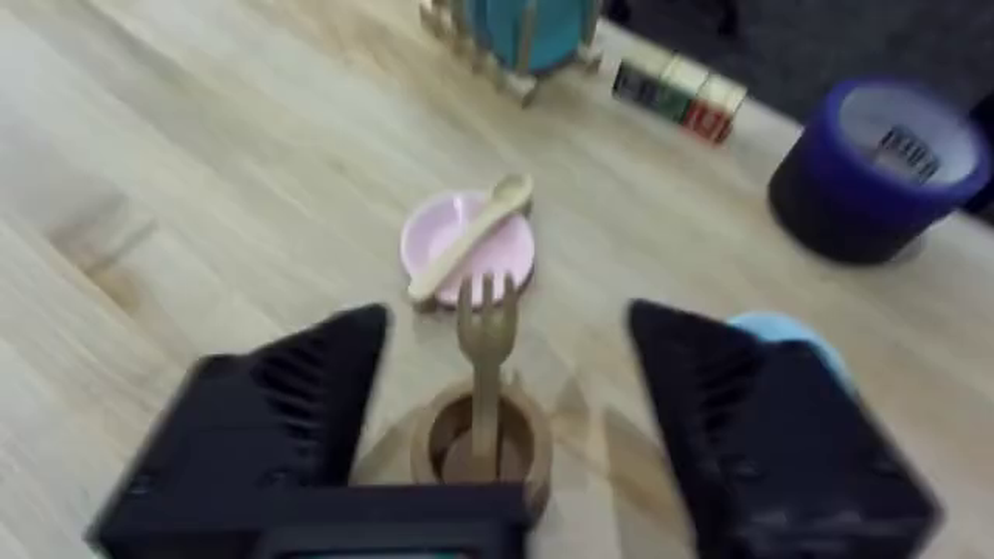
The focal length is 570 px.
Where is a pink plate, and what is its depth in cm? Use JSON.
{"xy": [502, 255], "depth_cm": 34.0}
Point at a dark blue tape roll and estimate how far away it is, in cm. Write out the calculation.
Location: (858, 188)
Endpoints: (823, 254), (935, 99)
Apparent span = √((935 - 823)² + (254 - 99)²) = 191 px
True span ≈ 11.4 cm
Depth = focal length · true span / apparent span = 570 · 11.4 / 191 = 34.0 cm
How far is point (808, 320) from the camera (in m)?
0.344
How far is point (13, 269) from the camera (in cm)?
31.2
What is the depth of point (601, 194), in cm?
38.0
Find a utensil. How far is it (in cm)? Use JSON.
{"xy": [508, 201], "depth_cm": 35.8}
